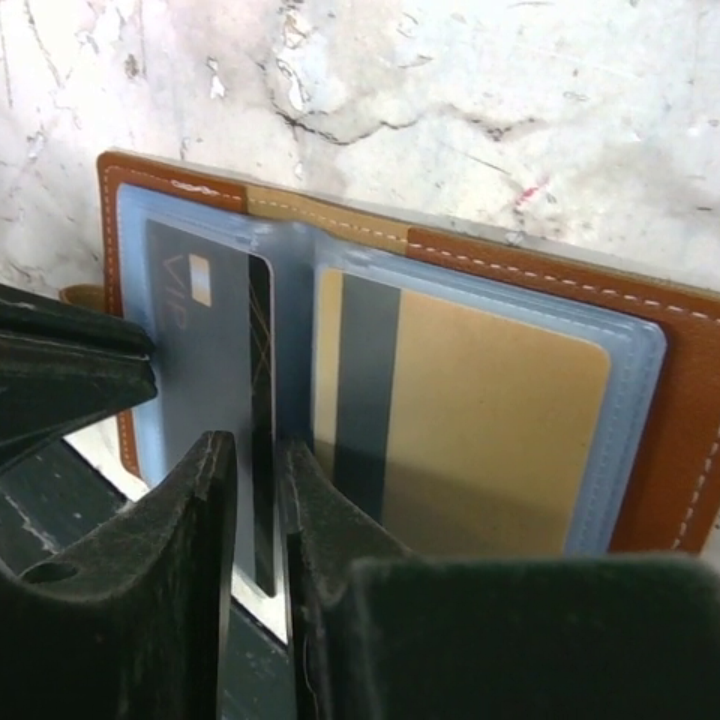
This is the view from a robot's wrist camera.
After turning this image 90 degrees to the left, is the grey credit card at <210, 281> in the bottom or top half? Bottom
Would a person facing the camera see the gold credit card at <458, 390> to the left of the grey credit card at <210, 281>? Yes
